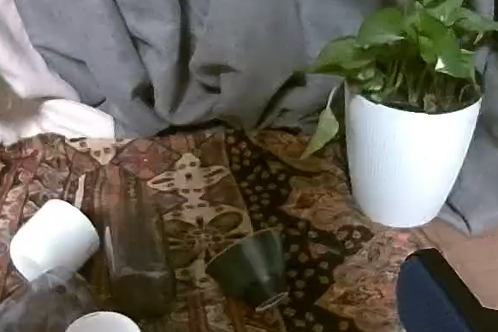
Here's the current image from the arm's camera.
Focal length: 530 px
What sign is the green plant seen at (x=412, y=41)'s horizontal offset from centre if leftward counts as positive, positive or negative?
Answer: negative
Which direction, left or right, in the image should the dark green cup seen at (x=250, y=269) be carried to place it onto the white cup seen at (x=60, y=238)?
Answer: left
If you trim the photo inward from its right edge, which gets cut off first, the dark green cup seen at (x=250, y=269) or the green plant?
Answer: the green plant
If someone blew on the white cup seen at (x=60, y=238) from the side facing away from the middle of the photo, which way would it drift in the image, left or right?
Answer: right
